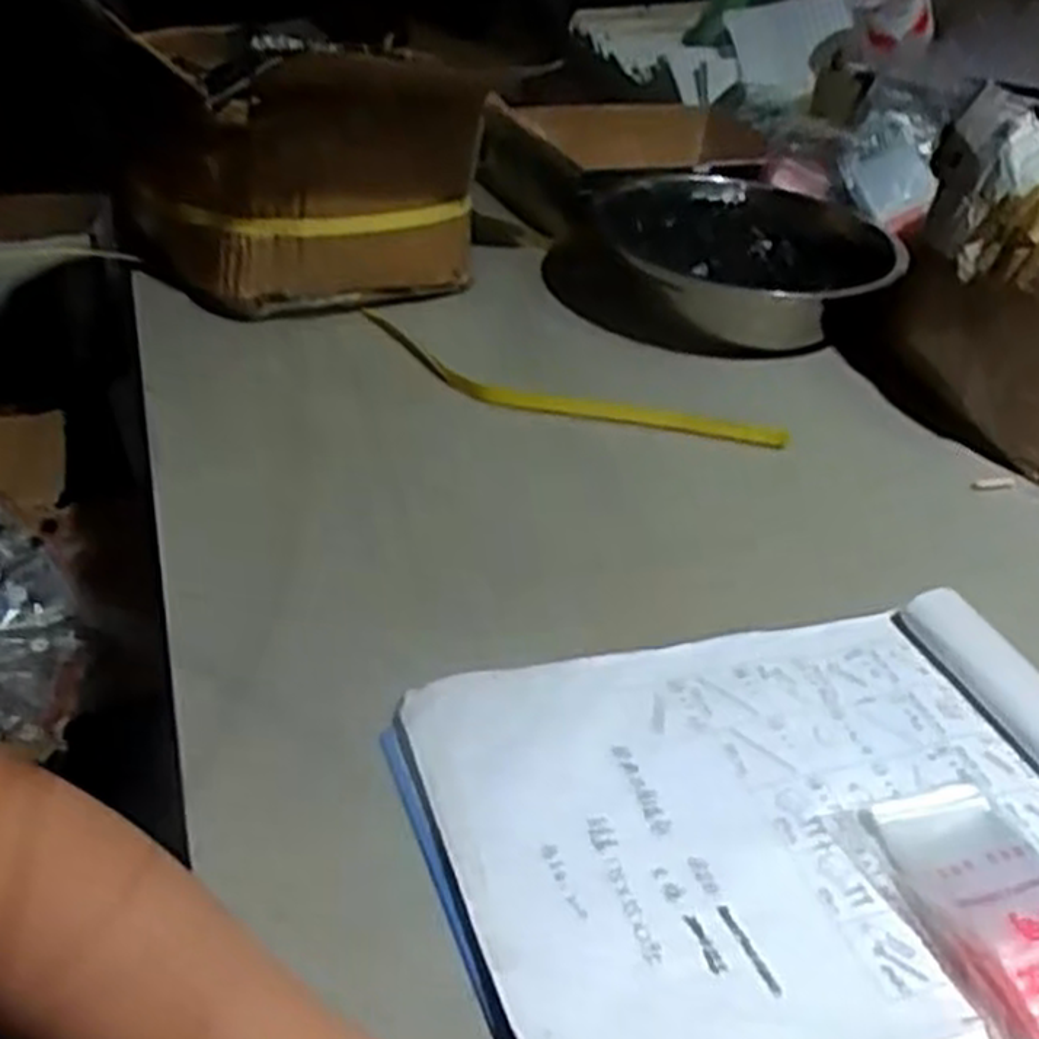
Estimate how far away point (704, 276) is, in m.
0.866
